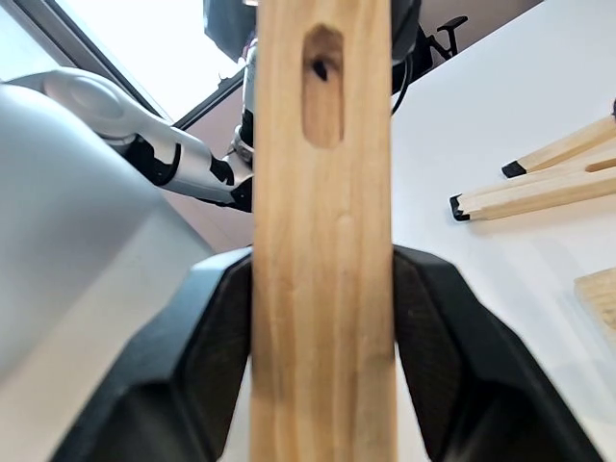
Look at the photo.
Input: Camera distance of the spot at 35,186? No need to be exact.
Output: 141 mm
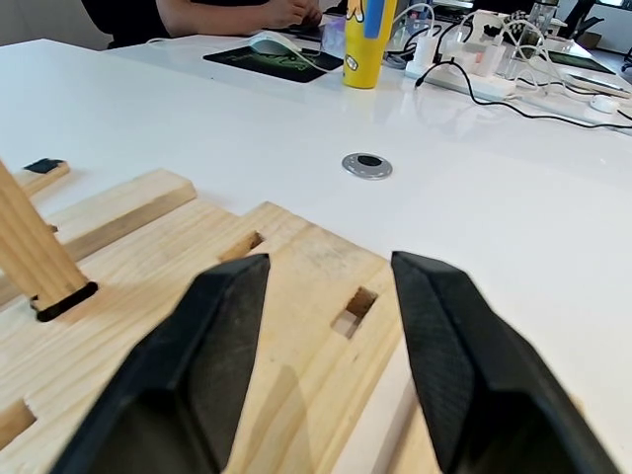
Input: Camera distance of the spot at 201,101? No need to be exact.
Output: 441 mm
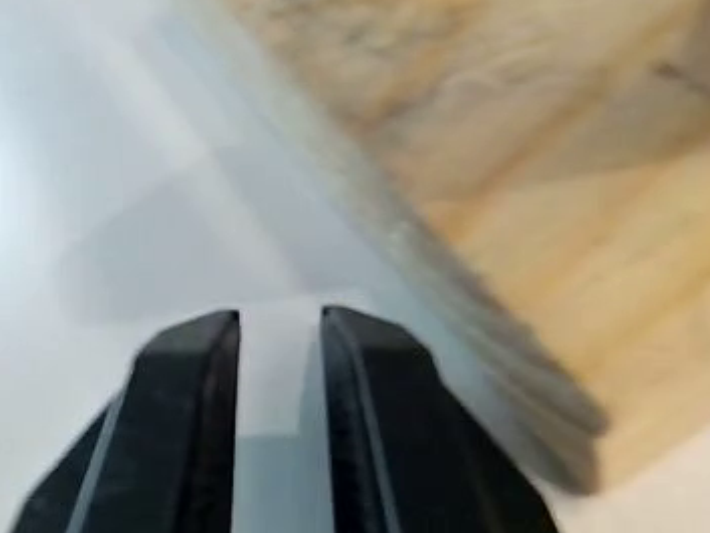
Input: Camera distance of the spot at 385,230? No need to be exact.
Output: 102 mm
